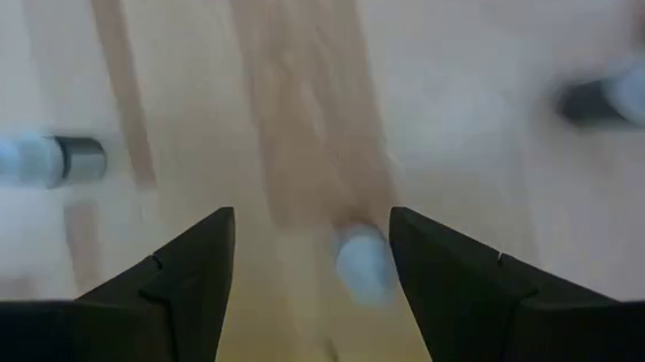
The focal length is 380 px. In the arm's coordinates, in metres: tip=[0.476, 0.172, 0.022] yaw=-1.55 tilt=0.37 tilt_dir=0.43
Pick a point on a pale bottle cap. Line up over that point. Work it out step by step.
Pale bottle cap: pixel (362, 261)
Going straight down, the gripper lands at: (317, 205)
Gap right in the picture ≈ 0.015 m
Gap up in the picture ≈ -0.014 m
Picture right, in the arm's axes = (cos(yaw), sin(yaw)) = (cos(-1.55), sin(-1.55)) = (0.021, -1.000)
Picture up, in the arm's axes = (-sin(yaw), cos(yaw)) = (1.000, 0.021)
Move = gap right × picture right + gap up × picture up = 0.015 × (0.021, -1.000) + (-0.014) × (1.000, 0.021) = (-0.014, -0.015) m
Goal = tip + move = (0.476, 0.172) + (-0.014, -0.015) = (0.462, 0.157) m
Length of the move = √((-0.014)² + (-0.015)²) = 0.021 m
Already lined up (within 0.02 m)? 0.021 ≥ 0.02, so no
